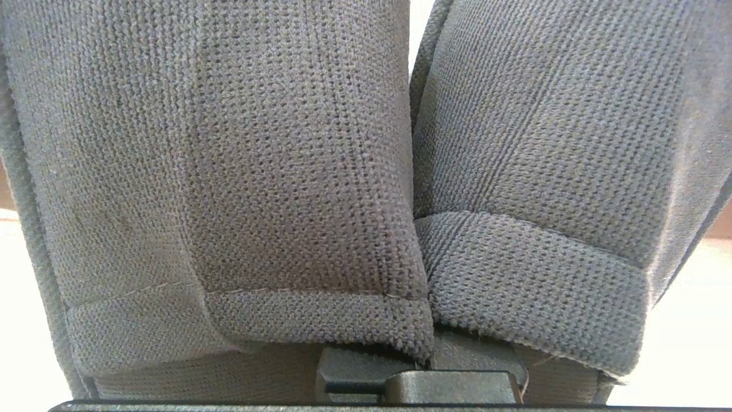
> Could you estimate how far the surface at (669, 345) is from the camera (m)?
Around 0.762 metres.
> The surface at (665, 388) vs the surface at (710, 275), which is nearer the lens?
The surface at (665, 388).
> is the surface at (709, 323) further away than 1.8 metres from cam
No.
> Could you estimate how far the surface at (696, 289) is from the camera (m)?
Around 0.851 metres.
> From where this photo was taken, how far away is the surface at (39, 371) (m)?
Around 0.704 metres.
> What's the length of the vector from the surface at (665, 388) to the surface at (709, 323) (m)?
Around 0.223 metres.
